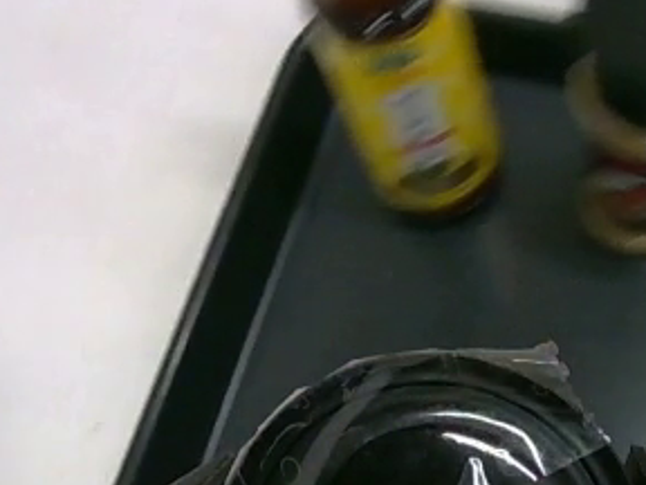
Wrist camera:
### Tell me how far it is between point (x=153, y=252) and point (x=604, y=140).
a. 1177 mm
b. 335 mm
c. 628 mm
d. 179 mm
d.

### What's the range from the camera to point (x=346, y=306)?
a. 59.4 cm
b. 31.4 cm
b.

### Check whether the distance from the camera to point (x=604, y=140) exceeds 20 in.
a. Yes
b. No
b.

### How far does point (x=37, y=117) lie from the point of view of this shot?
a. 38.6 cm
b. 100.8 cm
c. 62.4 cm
a.

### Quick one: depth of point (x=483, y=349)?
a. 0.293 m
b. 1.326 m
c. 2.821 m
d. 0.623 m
a.

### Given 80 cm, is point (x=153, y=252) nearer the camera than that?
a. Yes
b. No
a.

